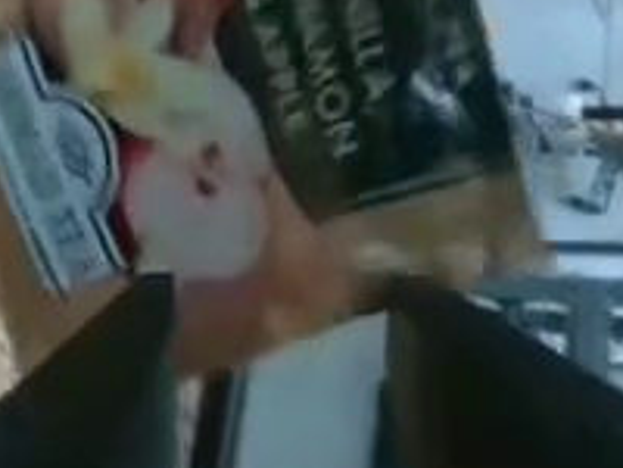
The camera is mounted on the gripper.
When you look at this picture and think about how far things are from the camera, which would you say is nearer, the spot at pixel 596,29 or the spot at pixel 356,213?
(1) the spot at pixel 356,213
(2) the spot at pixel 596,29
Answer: (1)
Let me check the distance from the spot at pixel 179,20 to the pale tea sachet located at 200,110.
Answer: 1.1cm
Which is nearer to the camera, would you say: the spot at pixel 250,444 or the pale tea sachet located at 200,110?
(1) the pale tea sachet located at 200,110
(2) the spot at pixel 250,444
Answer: (1)
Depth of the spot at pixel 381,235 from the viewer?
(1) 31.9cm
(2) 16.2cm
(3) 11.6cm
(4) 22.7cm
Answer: (3)
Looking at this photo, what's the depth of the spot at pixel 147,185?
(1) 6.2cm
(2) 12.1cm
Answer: (2)
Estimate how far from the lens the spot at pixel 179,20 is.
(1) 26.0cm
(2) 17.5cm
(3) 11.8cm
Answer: (3)
